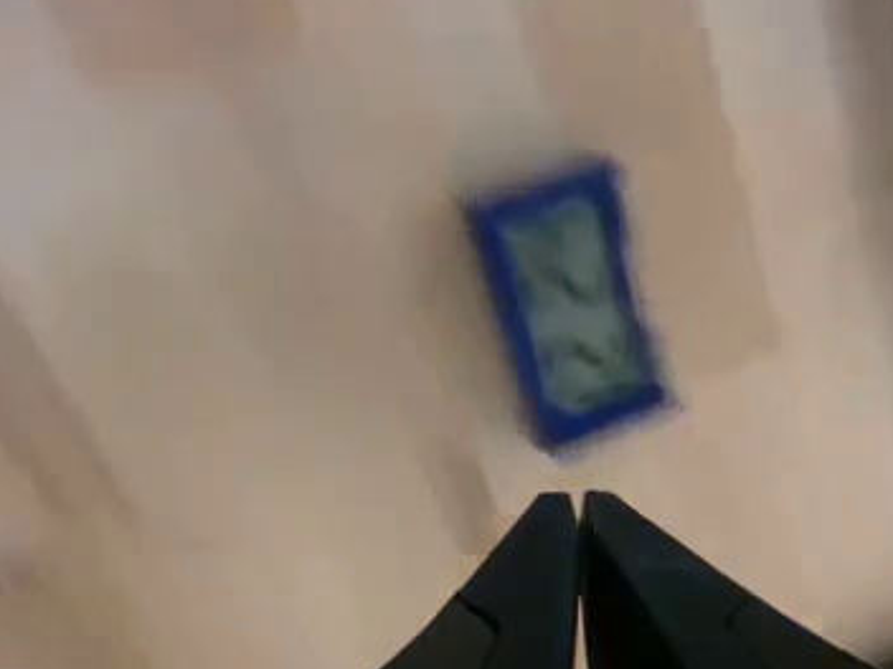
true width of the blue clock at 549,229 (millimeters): 31
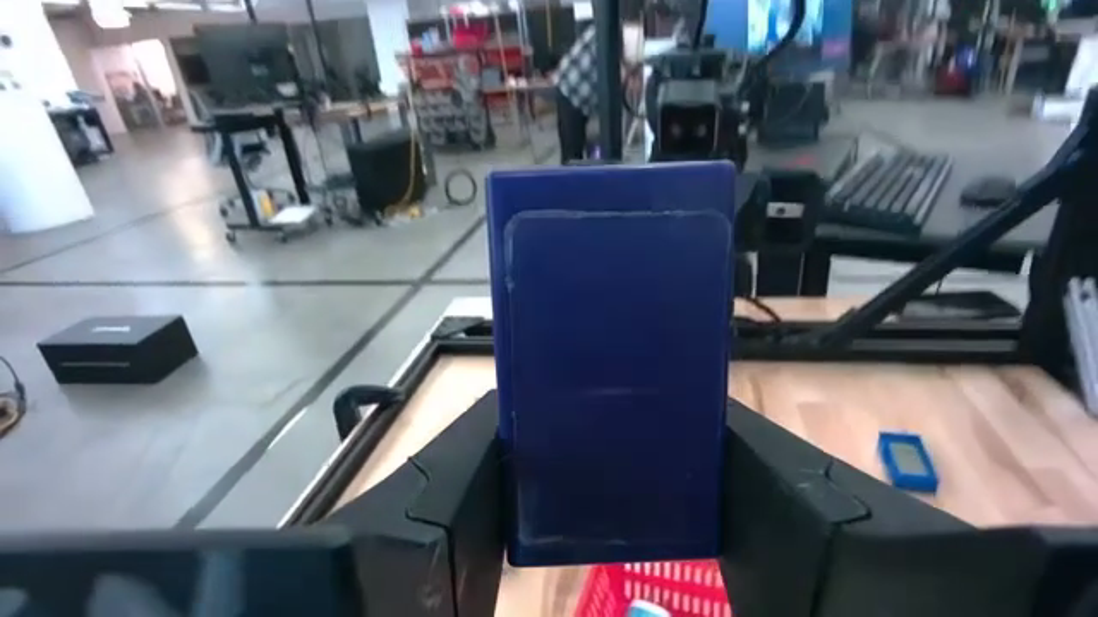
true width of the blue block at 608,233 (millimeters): 34
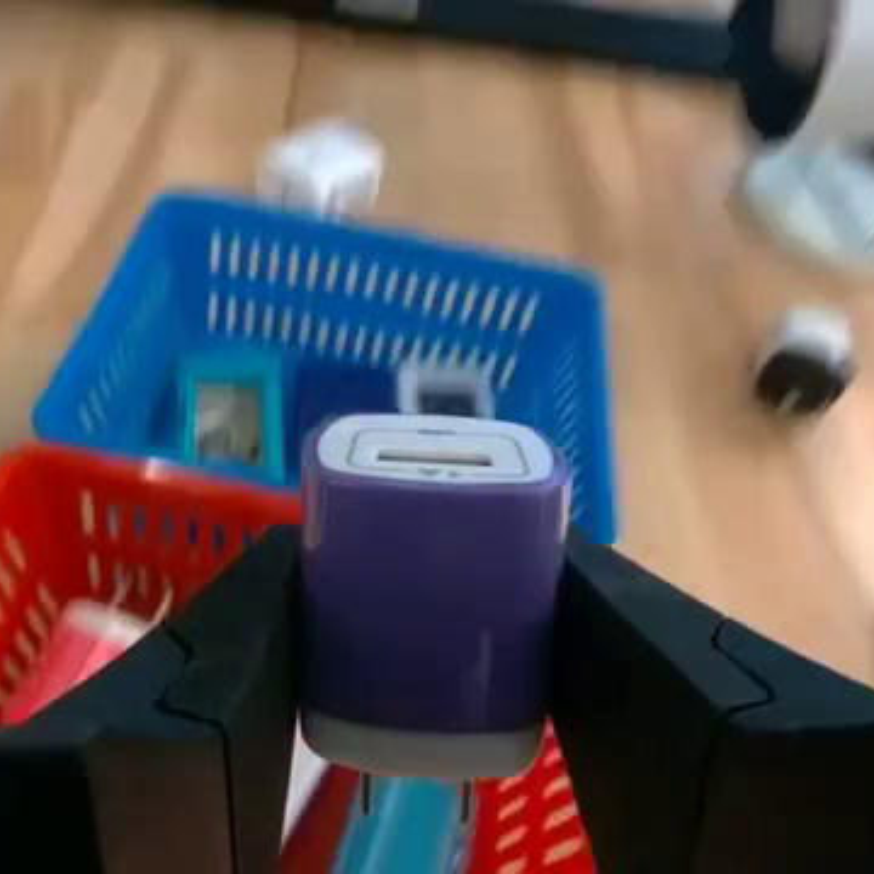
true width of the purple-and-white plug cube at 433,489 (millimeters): 27
